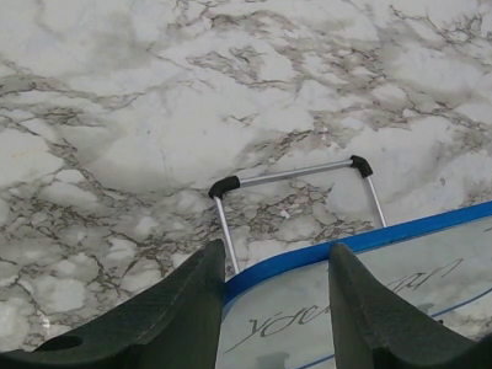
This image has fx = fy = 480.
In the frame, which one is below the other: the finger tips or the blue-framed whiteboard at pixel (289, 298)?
the blue-framed whiteboard at pixel (289, 298)
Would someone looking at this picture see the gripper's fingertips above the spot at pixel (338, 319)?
yes
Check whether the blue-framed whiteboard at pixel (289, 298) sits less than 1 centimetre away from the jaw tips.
no
